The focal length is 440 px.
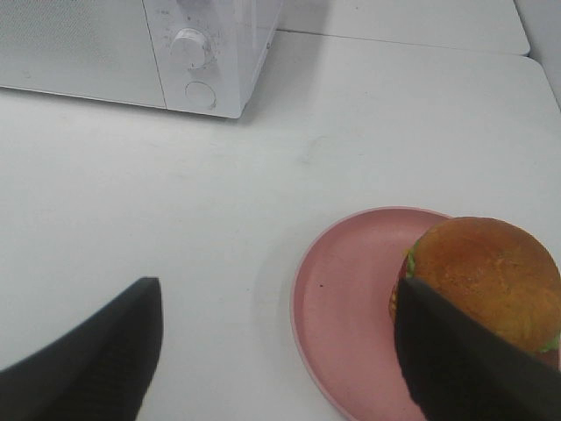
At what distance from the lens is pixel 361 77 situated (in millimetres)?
620

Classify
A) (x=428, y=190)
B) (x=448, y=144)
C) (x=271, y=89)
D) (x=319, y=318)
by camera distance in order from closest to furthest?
(x=319, y=318)
(x=428, y=190)
(x=448, y=144)
(x=271, y=89)

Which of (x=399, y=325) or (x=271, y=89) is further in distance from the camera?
(x=271, y=89)

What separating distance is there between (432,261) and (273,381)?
0.497ft

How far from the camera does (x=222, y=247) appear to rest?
0.420 m

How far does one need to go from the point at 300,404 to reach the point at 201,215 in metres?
0.204

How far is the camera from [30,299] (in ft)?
1.248

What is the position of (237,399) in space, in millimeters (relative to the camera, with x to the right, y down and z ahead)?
(-33, 153, 329)

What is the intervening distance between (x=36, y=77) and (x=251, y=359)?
0.428 metres

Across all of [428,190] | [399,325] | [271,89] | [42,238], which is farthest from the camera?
[271,89]

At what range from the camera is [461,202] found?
18.35 inches

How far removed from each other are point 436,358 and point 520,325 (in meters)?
0.206

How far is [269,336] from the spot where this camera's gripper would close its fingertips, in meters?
0.257

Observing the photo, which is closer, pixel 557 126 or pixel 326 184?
pixel 326 184

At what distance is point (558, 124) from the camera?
1.838 feet

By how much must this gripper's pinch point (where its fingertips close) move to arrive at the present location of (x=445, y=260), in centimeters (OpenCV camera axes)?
(11.1, 1.3, 17.7)

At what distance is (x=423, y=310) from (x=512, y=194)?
43.2 cm

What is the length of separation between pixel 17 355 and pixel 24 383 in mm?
341

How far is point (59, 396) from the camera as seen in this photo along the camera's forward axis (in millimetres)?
64

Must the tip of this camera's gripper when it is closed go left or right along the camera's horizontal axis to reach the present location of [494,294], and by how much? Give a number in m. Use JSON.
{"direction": "right", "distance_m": 0.132}

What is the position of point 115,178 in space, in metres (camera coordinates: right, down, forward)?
(-0.180, -0.017, 0.479)

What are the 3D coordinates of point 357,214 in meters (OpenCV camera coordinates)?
(0.073, 0.020, 0.419)

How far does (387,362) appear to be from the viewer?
34.9 centimetres

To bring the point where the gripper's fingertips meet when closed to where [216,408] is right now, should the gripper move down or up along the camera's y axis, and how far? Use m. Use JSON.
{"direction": "down", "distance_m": 0.126}

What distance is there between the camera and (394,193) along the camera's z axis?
0.473 meters

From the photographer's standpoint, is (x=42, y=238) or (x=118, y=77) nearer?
(x=42, y=238)

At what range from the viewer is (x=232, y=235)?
0.431m
